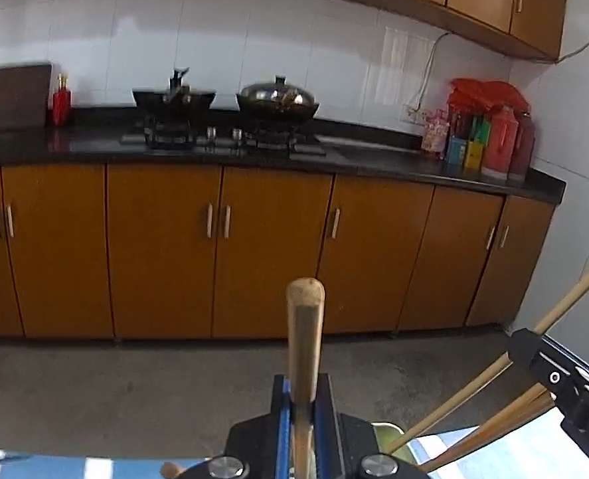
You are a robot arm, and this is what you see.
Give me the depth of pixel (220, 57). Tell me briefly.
Pixel (220, 57) sits about 1.67 meters away.
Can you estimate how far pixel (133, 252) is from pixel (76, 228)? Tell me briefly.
approx 0.22 meters
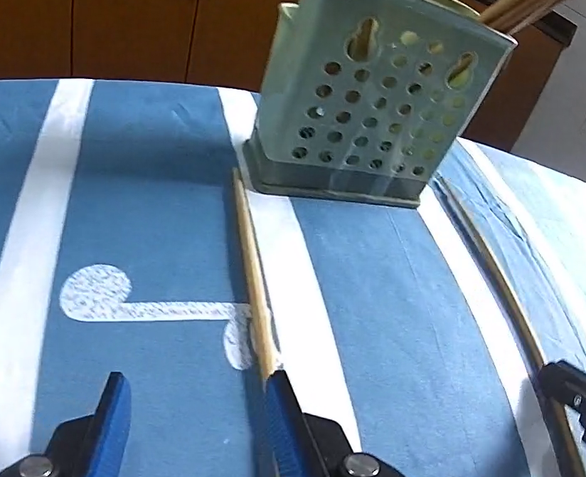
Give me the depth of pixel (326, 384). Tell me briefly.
Pixel (326, 384) sits about 0.19 meters away.
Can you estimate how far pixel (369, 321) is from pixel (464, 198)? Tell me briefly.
approx 0.19 meters
